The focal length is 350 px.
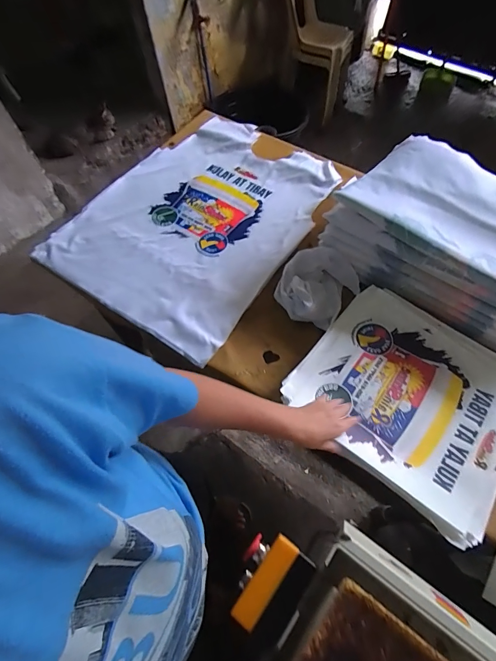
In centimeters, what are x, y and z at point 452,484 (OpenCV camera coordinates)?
(35.5, 26.8, 57.8)

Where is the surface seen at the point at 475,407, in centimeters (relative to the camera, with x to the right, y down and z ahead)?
(43.6, 14.8, 64.5)

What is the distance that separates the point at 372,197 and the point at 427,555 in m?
1.049

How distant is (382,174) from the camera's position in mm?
807

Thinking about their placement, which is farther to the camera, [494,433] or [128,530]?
[494,433]

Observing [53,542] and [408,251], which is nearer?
[53,542]

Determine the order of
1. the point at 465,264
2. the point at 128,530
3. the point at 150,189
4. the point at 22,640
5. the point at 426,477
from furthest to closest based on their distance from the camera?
1. the point at 150,189
2. the point at 465,264
3. the point at 426,477
4. the point at 128,530
5. the point at 22,640

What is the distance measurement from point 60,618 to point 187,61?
2705mm

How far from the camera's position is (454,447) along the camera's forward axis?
1.998 feet

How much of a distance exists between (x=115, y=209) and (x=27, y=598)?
0.954 meters

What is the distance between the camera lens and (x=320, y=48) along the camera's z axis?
2210 mm

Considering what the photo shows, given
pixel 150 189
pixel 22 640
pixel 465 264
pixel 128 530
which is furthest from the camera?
pixel 150 189

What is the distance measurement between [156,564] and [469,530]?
0.554 meters

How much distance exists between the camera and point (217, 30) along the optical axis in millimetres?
2180

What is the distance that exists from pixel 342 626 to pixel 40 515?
0.385 m

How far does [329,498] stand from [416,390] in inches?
29.81

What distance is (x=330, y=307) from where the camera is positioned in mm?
799

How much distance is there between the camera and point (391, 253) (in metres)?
0.759

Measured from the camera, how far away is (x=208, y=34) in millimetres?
2154

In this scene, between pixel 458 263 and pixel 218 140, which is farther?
pixel 218 140

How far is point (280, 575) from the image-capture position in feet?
1.430

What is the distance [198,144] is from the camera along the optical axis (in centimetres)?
110.3

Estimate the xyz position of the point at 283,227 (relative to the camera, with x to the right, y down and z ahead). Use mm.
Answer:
(95, -266, 926)
